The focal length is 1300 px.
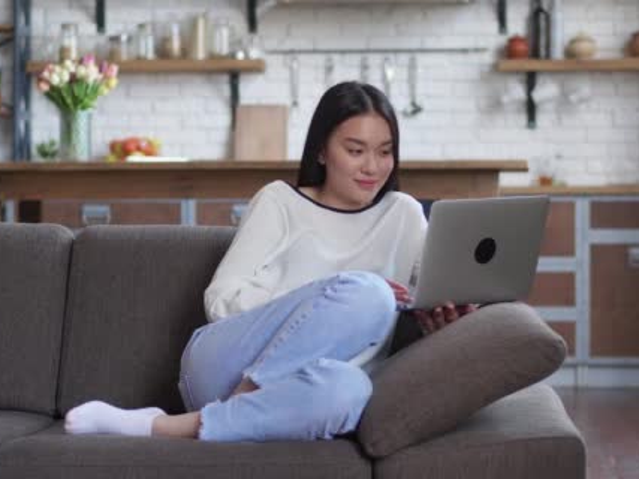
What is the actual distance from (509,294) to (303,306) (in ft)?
1.38

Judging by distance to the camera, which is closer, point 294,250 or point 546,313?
point 294,250

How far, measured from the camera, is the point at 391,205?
273 centimetres

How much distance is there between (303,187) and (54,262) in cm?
56

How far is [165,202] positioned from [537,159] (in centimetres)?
209

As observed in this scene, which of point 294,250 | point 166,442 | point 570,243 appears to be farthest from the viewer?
point 570,243

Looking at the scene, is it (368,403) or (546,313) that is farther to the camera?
(546,313)

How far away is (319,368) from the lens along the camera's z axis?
7.33 feet

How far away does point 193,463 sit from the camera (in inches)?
85.0

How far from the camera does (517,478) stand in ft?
6.96

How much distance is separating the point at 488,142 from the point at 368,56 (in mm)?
745

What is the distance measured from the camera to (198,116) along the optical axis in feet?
21.8

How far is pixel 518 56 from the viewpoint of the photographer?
6382mm

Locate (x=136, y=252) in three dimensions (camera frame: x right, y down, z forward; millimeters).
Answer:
(-391, 27, 2803)

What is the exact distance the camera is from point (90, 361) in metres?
2.72

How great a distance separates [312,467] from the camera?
2.14 metres

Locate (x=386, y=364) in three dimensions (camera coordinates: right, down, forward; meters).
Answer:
(0.12, 0.23, 2.40)

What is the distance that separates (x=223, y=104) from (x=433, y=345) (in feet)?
14.6

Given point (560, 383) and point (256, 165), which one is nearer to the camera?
point (256, 165)

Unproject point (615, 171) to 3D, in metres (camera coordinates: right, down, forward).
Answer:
(1.48, -0.34, 6.45)

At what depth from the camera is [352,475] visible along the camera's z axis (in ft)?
7.03

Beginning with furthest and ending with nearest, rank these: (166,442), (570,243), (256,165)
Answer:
(570,243) > (256,165) > (166,442)

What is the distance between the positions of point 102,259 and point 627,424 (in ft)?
8.22
